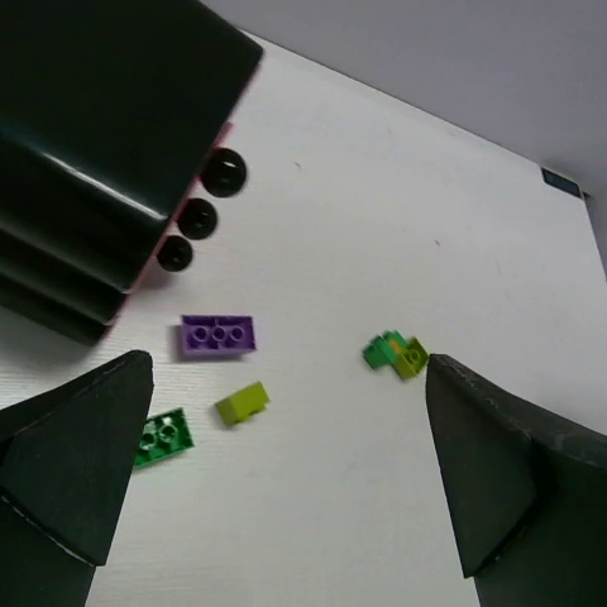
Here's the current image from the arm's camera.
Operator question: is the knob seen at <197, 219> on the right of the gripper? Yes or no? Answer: no
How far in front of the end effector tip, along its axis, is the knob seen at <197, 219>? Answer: That'd be 18.5 centimeters.
